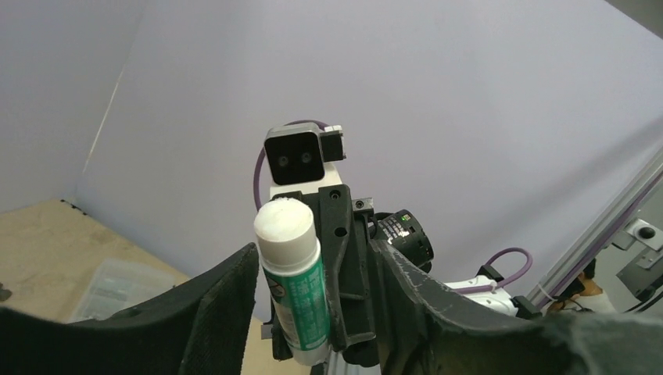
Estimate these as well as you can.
Give the horizontal offset in the image from the fingertips to the small white cap. Give it in millimetres. Digits only. Positive means right.
-7
